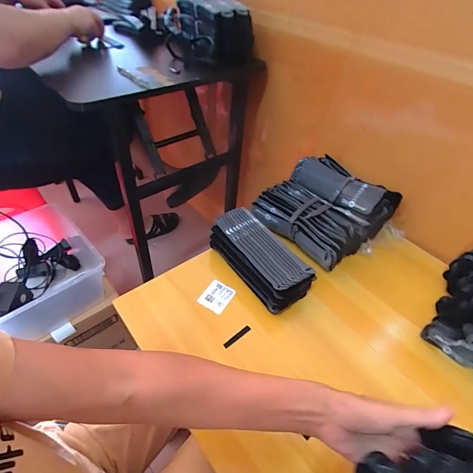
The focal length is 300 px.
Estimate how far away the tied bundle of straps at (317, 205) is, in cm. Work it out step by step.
Edges: (289, 177), (373, 238)
Actual span ≈ 22.7 cm
Span in pixels = √((373 − 289)² + (238 − 177)²) = 104 px
Distance from the camera = focal length × actual span / span in pixels = 300 × 22.7 / 104 = 65.5 cm
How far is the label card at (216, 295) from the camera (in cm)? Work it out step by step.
Edges: (225, 284), (206, 308)
Actual span ≈ 5.4 cm
Span in pixels = √((225 − 206)² + (308 − 284)²) = 31 px
Distance from the camera = focal length × actual span / span in pixels = 300 × 5.4 / 31 = 52.3 cm
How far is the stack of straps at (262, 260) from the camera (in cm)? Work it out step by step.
Edges: (223, 214), (300, 298)
Actual span ≈ 21.5 cm
Span in pixels = √((300 − 223)² + (298 − 214)²) = 114 px
Distance from the camera = focal length × actual span / span in pixels = 300 × 21.5 / 114 = 56.6 cm
